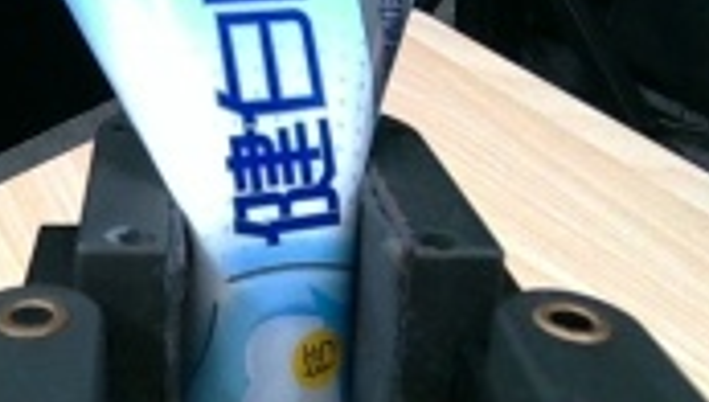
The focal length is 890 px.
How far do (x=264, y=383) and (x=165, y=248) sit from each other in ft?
0.062

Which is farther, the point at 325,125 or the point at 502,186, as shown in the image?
the point at 502,186

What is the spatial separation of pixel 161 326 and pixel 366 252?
0.81 inches

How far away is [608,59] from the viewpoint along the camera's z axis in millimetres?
1356

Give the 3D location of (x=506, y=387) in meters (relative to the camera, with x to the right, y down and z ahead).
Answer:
(0.011, 0.014, 0.072)

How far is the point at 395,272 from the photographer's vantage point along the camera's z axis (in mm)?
78

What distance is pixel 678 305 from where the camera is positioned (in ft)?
1.233

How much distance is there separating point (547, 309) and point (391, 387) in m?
0.015

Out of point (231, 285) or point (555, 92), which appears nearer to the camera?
point (231, 285)

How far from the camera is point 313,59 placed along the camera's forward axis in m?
0.085

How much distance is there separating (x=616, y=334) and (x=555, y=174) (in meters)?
0.362

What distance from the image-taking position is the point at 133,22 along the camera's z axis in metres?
0.082

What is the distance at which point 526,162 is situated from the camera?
1.426 feet

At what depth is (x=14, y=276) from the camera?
38.1 cm

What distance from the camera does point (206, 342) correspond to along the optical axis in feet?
0.277

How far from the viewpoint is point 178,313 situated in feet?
0.274

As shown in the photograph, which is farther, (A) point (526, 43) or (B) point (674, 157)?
(A) point (526, 43)

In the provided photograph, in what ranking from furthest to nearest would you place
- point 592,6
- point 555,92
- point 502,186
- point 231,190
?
point 592,6, point 555,92, point 502,186, point 231,190

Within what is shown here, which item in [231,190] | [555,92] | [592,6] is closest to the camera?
[231,190]

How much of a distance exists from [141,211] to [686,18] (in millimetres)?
1359

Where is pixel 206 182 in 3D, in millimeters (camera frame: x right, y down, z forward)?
(-14, -2, 82)

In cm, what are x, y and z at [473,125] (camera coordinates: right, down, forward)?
(5.5, -3.8, 45.4)
